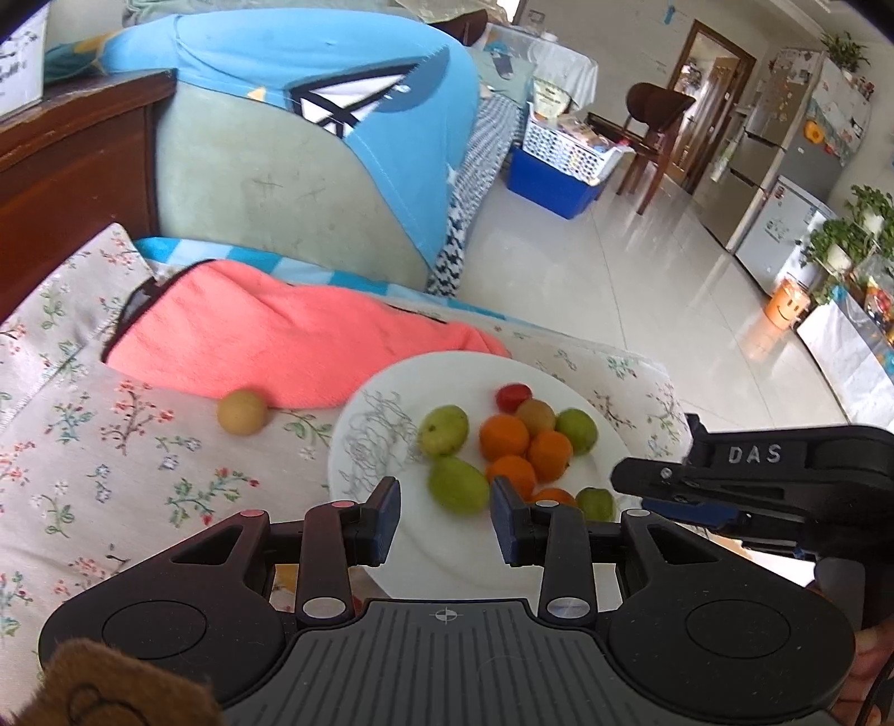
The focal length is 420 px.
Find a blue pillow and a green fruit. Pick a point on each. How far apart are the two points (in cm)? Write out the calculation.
Blue pillow: at (313, 73), depth ≈ 25.3 cm
Green fruit: at (459, 485), depth ≈ 21.0 cm
Gap in the image plane ≈ 32.3 cm
Depth gap = 25.3 - 21.0 = 4.3 cm
Total distance = sqrt(gap in the image plane^2 + depth gap^2) = sqrt(32.3^2 + 4.3^2) = 32.6 cm
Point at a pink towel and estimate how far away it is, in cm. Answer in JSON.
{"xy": [280, 335], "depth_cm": 25.7}
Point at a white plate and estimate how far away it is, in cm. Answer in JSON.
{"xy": [386, 391], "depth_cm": 26.1}
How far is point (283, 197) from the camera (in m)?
0.337
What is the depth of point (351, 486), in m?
0.208
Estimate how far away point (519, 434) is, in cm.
24.8
